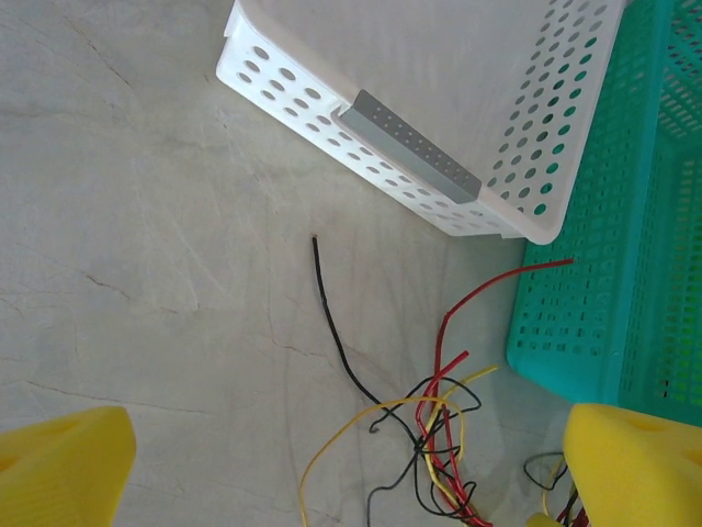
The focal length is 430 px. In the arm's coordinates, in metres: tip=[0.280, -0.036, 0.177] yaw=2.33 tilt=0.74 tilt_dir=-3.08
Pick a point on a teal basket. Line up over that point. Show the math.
Teal basket: pixel (608, 324)
Going straight down, the gripper lands at: (196, 353)
Offset right in the image: about 0.201 m
Offset up in the image: about 0.014 m
Image right, in the arm's axes = (cos(yaw), sin(yaw)) = (cos(2.33), sin(2.33)) = (-0.688, 0.725)
Image up, in the arm's axes = (-sin(yaw), cos(yaw)) = (-0.725, -0.688)
Move = offset right * image right + offset up * image up = 0.201 * (-0.688, 0.725) + 0.014 * (-0.725, -0.688) = (-0.148, 0.136) m
New position = tip + move = (0.280, -0.036) + (-0.148, 0.136) = (0.132, 0.100) m
Distance to move = sqrt((-0.148)^2 + 0.136^2) = 0.201 m
Already lined up (within 0.02 m)? 0.201 >= 0.02, so no
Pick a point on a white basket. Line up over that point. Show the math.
White basket: pixel (496, 79)
Going straight down, the gripper lands at: (196, 353)
Offset right in the image: about 0.222 m
Offset up in the image: about 0.203 m
Image right, in the arm's axes = (cos(yaw), sin(yaw)) = (cos(2.33), sin(2.33)) = (-0.688, 0.725)
Image up, in the arm's axes = (-sin(yaw), cos(yaw)) = (-0.725, -0.688)
Move = offset right * image right + offset up * image up = 0.222 * (-0.688, 0.725) + 0.203 * (-0.725, -0.688) = (-0.300, 0.021) m
New position = tip + move = (0.280, -0.036) + (-0.300, 0.021) = (-0.020, -0.015) m
Distance to move = sqrt((-0.300)^2 + 0.021^2) = 0.301 m
Already lined up (within 0.02 m)? 0.301 >= 0.02, so no
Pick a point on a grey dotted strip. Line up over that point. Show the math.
Grey dotted strip: pixel (369, 118)
Going straight down, the gripper lands at: (196, 353)
Offset right in the image: about 0.052 m
Offset up in the image: about 0.107 m
Image right, in the arm's axes = (cos(yaw), sin(yaw)) = (cos(2.33), sin(2.33)) = (-0.688, 0.725)
Image up, in the arm's axes = (-sin(yaw), cos(yaw)) = (-0.725, -0.688)
Move = offset right * image right + offset up * image up = 0.052 * (-0.688, 0.725) + 0.107 * (-0.725, -0.688) = (-0.113, -0.036) m
New position = tip + move = (0.280, -0.036) + (-0.113, -0.036) = (0.167, -0.072) m
Distance to move = sqrt((-0.113)^2 + (-0.036)^2) = 0.119 m
Already lined up (within 0.02 m)? 0.119 >= 0.02, so no
